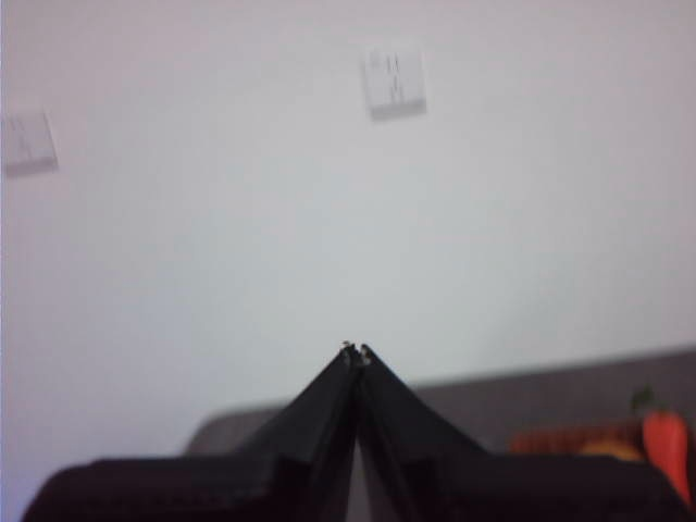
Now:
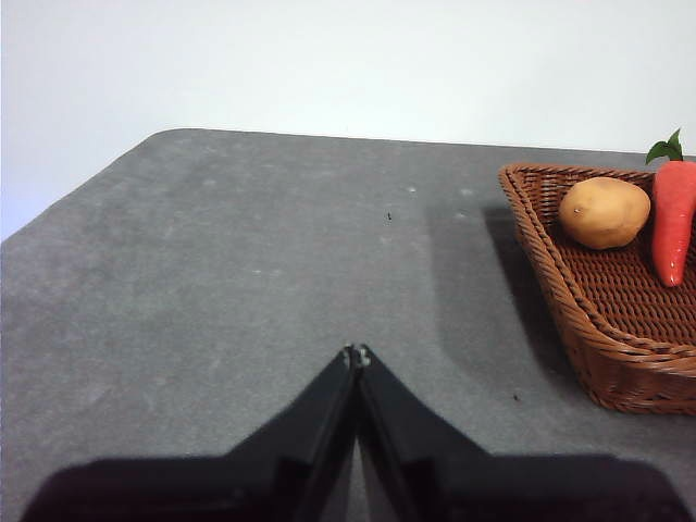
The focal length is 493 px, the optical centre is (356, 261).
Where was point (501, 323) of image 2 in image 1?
out of view
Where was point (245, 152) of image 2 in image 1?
hidden
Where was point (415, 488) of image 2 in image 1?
on the gripper
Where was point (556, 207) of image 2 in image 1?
hidden
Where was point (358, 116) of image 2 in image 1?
hidden
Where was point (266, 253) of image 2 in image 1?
out of view
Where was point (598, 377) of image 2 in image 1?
out of view
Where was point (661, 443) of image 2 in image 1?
out of view
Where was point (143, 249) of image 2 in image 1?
out of view
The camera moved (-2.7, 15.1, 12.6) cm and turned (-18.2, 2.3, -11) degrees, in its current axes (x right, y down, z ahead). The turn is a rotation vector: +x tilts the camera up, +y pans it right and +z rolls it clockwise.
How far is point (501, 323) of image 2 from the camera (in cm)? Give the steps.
In image 1: out of view, so can't triangulate
Depth by eye ≈ 36.5 cm
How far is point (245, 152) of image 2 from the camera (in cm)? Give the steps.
In image 1: hidden, so can't triangulate
Depth by eye ≈ 66.6 cm
